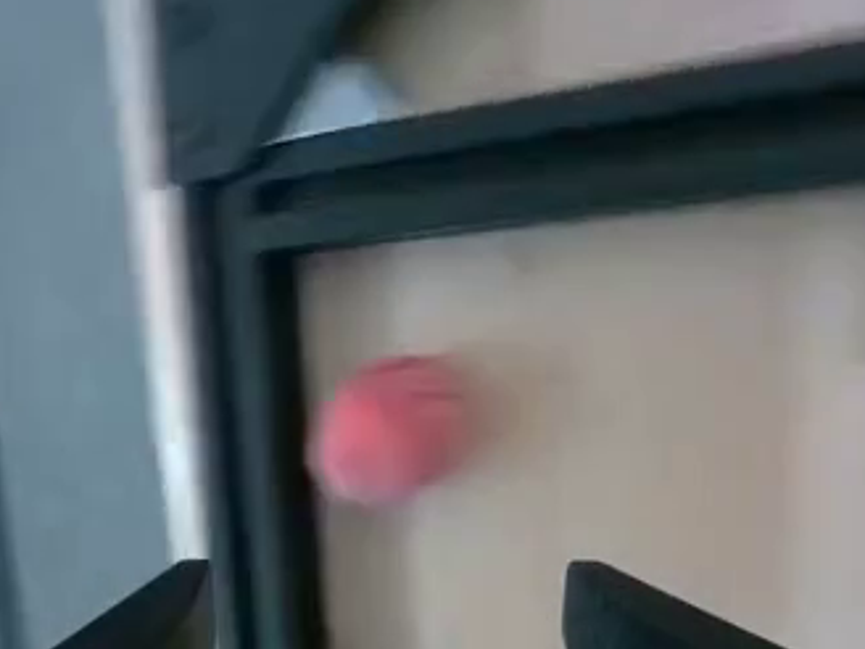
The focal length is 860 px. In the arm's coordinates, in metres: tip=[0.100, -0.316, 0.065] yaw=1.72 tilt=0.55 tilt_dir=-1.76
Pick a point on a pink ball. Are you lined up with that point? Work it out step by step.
Pink ball: at (391, 439)
Going straight down, the gripper lands at: (566, 488)
Error right in the image: about -0.028 m
Error up in the image: about 0.011 m
Image right, in the arm's axes = (cos(yaw), sin(yaw)) = (cos(1.72), sin(1.72)) = (-0.149, 0.989)
Image up, in the arm's axes = (-sin(yaw), cos(yaw)) = (-0.989, -0.149)
Move = error right * image right + error up * image up = -0.028 * (-0.149, 0.989) + 0.011 * (-0.989, -0.149) = (-0.007, -0.029) m
Goal = tip + move = (0.100, -0.316) + (-0.007, -0.029) = (0.093, -0.345) m
Distance to move = sqrt((-0.007)^2 + (-0.029)^2) = 0.030 m
Lined up (within 0.02 m)? 0.030 >= 0.02, so no
